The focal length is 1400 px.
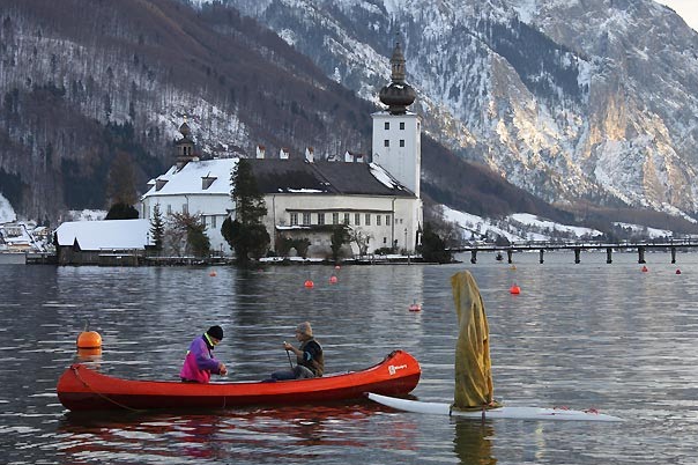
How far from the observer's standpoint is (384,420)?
36.8 metres

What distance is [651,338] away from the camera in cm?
6279

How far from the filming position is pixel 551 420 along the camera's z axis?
36508 mm

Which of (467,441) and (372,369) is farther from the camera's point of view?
(372,369)

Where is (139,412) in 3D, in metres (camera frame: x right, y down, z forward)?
(-5.67, 4.86, 37.93)

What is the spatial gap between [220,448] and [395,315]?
1796 inches

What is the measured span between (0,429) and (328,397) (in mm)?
9120

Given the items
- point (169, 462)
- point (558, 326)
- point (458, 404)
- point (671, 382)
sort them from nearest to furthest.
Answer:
point (169, 462), point (458, 404), point (671, 382), point (558, 326)

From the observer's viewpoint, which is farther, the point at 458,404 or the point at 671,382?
the point at 671,382

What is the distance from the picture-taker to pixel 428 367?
49.6 m

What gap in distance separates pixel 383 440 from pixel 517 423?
4059mm

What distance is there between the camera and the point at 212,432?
35230 millimetres

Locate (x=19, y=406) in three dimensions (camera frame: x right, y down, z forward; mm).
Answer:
(-9232, 4867, 39255)

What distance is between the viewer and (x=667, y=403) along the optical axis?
40.1 m

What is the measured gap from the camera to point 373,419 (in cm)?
3706

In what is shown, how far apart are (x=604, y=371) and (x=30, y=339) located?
25.9 meters

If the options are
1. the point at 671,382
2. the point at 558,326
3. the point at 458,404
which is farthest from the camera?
the point at 558,326

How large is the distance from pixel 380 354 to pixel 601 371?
938 cm

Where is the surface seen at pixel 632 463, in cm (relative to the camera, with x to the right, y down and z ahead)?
(630, 512, 3110)

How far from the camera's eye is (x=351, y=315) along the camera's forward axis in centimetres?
7778

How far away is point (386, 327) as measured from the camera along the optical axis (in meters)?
68.5

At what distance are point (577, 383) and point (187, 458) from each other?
1707 centimetres

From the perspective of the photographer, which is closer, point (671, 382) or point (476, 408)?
point (476, 408)
